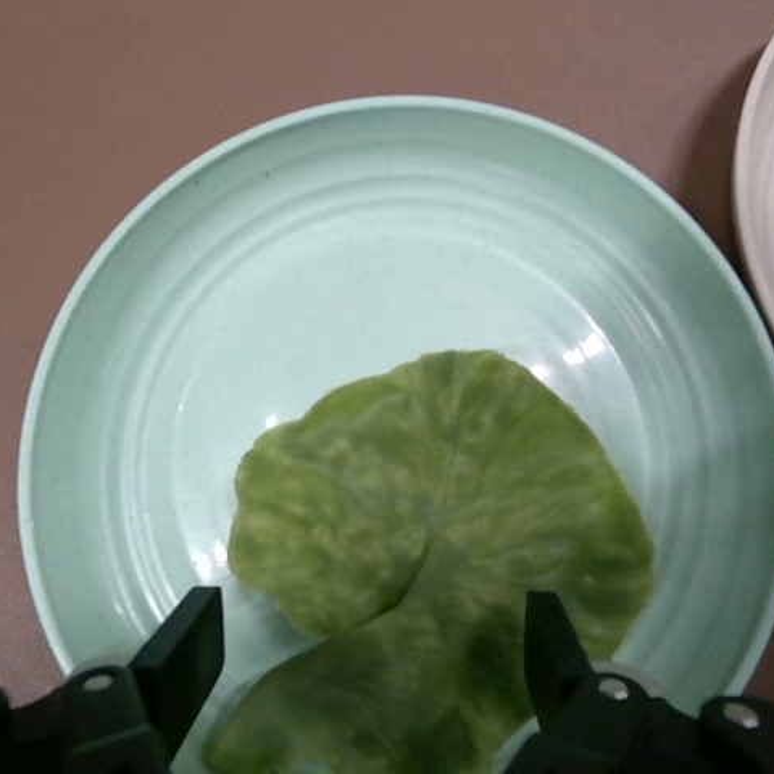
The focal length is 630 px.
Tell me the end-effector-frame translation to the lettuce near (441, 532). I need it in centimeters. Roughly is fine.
Move 2 cm to the right, 2 cm up and 1 cm forward.
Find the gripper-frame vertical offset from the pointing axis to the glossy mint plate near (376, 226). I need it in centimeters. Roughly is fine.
It's 11 cm up.
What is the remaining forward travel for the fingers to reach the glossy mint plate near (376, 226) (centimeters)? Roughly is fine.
I'd say 4 cm.
